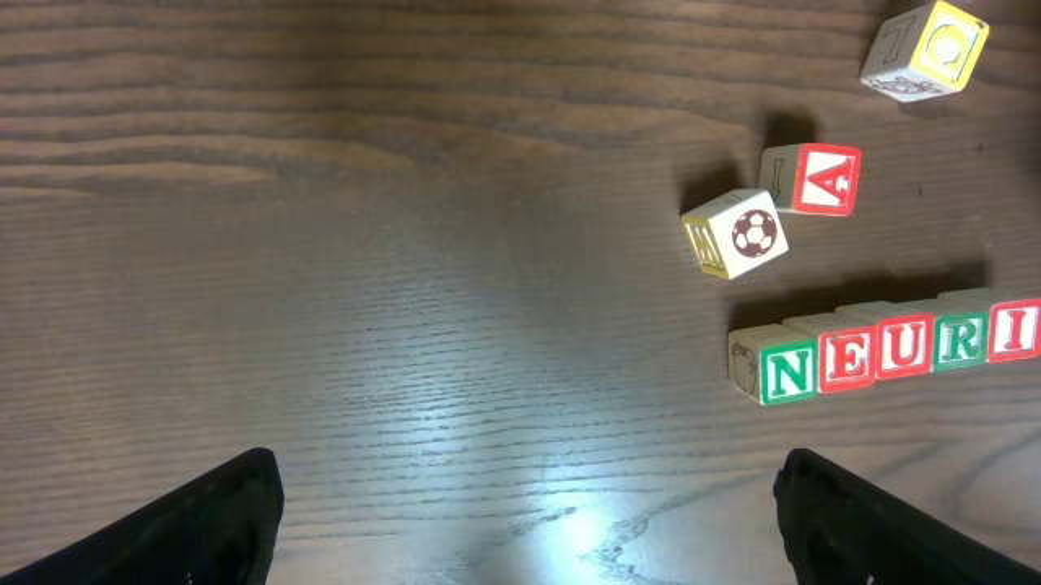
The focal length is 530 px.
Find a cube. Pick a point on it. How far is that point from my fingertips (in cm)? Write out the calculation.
Where the fingertips would meet: pixel (519, 480), depth ≈ 9.5 cm
Cube: pixel (927, 47), depth ≈ 22.7 cm
Ahead = object depth - fingertip depth = 22.7 - 9.5 = 13.2 cm
Right of the fingertips ≈ 17.6 cm
Down from the fingertips ≈ -14.1 cm
Straight-line distance = √(ahead² + right² + down²) = √(13.2² + 17.6² + (-14.1)²) = 26.1 cm
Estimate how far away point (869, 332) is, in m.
0.243
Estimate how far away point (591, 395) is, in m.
0.268
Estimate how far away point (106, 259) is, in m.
0.229
